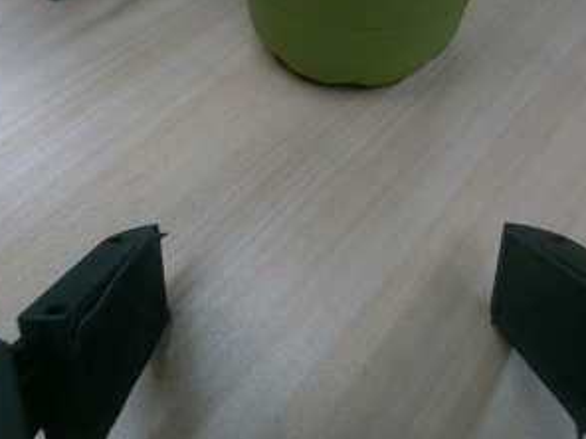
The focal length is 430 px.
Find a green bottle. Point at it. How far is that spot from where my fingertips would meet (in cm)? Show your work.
Where the fingertips would meet: at (331, 246), depth ≈ 11.4 cm
Green bottle: at (355, 32), depth ≈ 11.8 cm
Forward = object depth - fingertip depth = 11.8 - 11.4 = 0.4 cm
Right of the fingertips ≈ 0.7 cm
Down from the fingertips ≈ -5.8 cm
Straight-line distance = √(forward² + right² + down²) = √(0.4² + 0.7² + (-5.8)²) = 5.9 cm
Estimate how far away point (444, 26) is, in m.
0.125
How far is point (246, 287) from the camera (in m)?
0.107
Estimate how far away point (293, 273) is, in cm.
10.9
